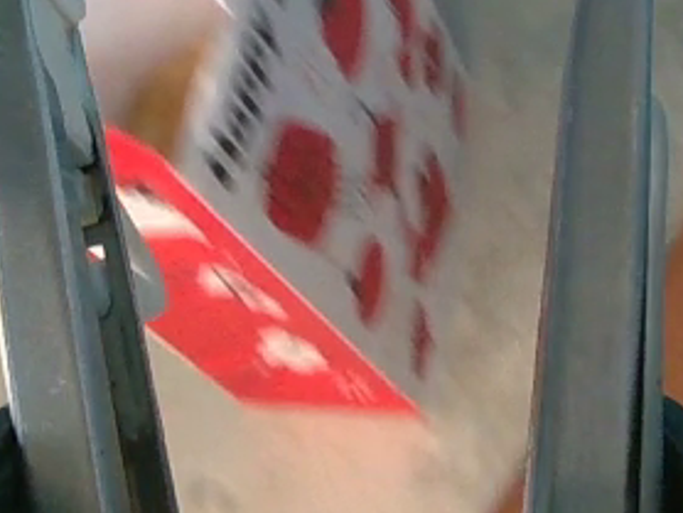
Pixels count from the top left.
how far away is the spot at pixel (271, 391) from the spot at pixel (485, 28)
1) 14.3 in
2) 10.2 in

2)

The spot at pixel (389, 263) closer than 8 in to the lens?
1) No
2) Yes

1)

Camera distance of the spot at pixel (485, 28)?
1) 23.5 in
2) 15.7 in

1)

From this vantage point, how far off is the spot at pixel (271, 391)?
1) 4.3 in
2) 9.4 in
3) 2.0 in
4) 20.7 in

4)

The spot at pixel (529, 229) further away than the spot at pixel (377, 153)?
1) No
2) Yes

2)

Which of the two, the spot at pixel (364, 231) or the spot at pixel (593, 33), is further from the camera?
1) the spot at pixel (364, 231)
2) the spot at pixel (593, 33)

1)

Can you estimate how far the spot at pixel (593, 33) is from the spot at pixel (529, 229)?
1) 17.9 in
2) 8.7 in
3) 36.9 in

1)

